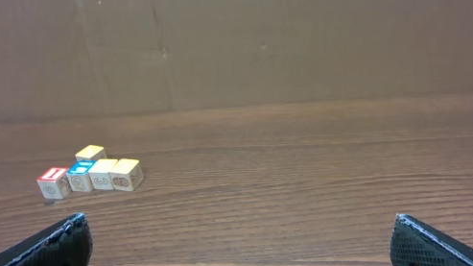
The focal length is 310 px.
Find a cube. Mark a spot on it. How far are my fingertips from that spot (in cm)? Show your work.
Where the fingertips would meet: at (238, 231), depth ~ 9.5 cm
Cube: at (53, 181), depth ~ 40.5 cm
Forward = object depth - fingertip depth = 40.5 - 9.5 = 31.0 cm
Right of the fingertips ~ -24.3 cm
Down from the fingertips ~ 5.1 cm
Total distance = sqrt(forward**2 + right**2 + down**2) = sqrt(31.0**2 + (-24.3)**2 + 5.1**2) = 39.7 cm
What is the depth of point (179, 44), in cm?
59.1
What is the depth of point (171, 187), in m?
0.417
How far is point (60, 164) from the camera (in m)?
0.494
